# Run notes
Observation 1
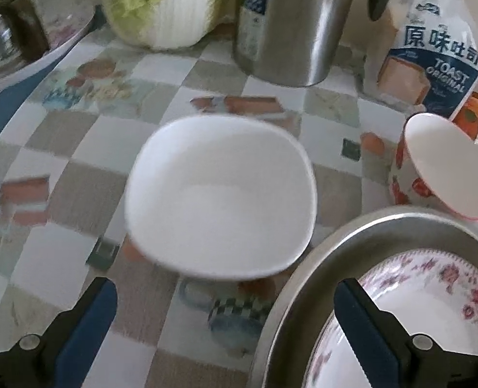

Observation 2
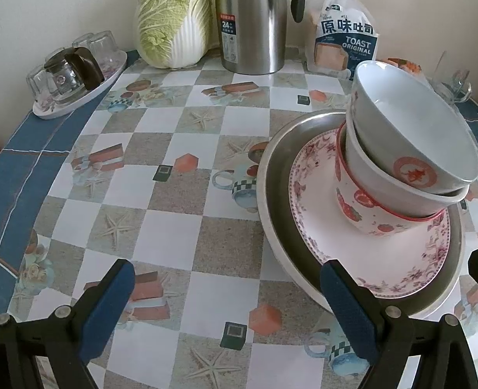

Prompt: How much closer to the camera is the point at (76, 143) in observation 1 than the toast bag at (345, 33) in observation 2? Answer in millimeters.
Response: 56 mm.

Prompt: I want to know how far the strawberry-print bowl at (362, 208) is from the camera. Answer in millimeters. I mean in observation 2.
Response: 159 mm.

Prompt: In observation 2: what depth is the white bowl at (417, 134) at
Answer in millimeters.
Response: 148 mm.

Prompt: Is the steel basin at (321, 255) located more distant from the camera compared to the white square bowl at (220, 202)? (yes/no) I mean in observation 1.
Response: No.

